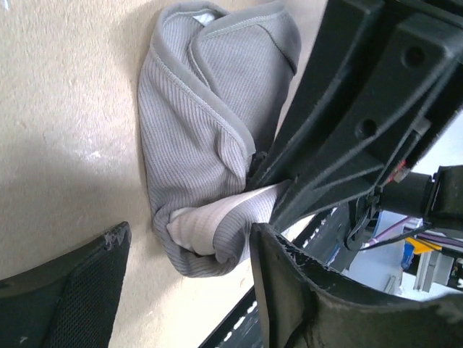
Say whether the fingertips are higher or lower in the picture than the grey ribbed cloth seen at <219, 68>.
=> lower
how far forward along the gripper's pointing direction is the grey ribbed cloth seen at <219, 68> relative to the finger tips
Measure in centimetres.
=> approx. 6.8 cm
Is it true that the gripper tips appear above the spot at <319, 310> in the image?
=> yes
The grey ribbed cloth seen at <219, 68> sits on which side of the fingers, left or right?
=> right
